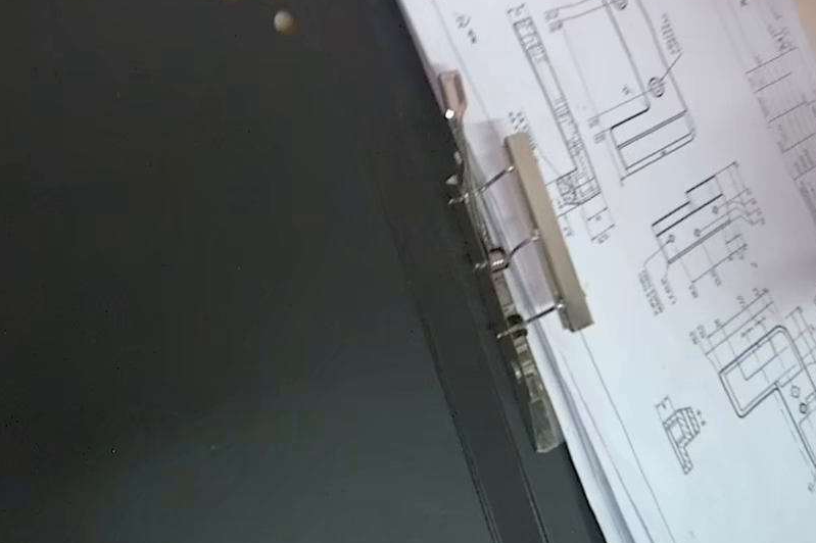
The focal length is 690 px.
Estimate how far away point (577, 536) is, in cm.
24.4
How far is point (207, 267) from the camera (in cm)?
21.2
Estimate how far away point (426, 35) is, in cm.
25.9
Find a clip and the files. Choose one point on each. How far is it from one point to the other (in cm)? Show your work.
Clip: pixel (545, 230), depth ≈ 24.0 cm
Files: pixel (697, 230), depth ≈ 29.8 cm
Offset across the image ≈ 7.6 cm
Depth offset = 29.8 − 24.0 = 5.8 cm
Straight-line distance = √(offset across the image² + depth offset²) = √(7.6² + 5.8²) = 9.6 cm
